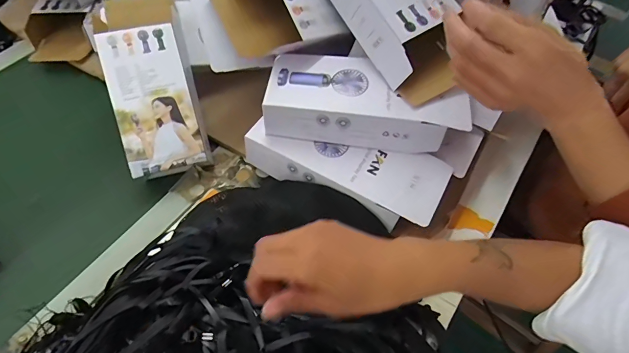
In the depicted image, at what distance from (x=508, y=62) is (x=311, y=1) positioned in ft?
0.912

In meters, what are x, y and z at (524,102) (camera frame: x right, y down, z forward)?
(0.179, -0.062, 0.327)

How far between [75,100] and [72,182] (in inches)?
5.99

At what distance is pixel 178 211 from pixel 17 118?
0.326 metres

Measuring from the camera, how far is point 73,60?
0.657 meters

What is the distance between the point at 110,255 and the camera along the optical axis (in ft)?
1.559

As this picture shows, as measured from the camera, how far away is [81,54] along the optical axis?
25.86 inches

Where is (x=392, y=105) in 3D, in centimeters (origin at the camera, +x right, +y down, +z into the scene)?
(9.4, -8.4, 45.8)

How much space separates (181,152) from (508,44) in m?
0.385

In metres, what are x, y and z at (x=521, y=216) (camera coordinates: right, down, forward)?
(0.358, 0.070, 0.659)

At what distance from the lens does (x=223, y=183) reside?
534 mm

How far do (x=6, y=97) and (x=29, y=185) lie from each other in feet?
0.556

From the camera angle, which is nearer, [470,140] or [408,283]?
[408,283]

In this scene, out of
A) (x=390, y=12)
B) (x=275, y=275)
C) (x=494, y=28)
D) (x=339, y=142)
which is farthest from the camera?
(x=339, y=142)

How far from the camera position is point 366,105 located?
460 millimetres

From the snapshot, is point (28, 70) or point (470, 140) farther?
point (28, 70)

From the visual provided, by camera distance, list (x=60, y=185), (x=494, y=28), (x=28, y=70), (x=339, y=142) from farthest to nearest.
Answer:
(x=28, y=70) → (x=60, y=185) → (x=339, y=142) → (x=494, y=28)

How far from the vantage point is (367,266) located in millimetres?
274

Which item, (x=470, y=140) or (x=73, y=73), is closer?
(x=470, y=140)

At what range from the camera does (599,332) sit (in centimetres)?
26.1

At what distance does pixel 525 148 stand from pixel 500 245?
0.260 m

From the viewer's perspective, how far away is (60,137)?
1.959 ft

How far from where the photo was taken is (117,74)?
49.4 cm
